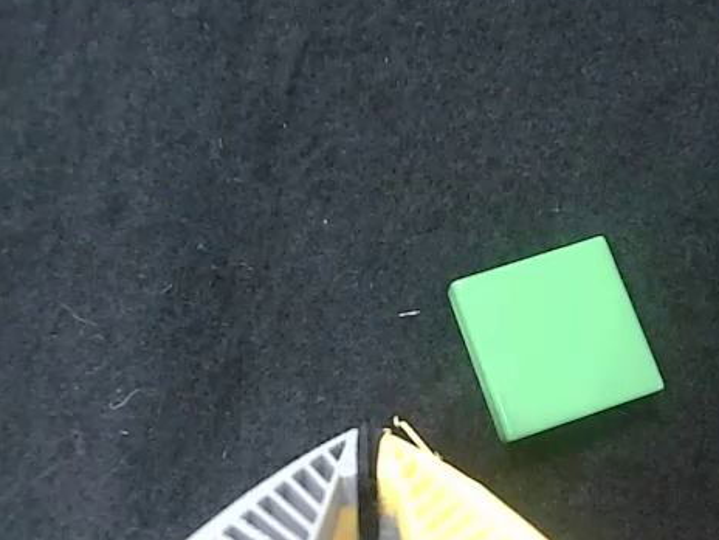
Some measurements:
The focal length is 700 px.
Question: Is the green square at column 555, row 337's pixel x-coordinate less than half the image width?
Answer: No

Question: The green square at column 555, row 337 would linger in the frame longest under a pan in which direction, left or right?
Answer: Right

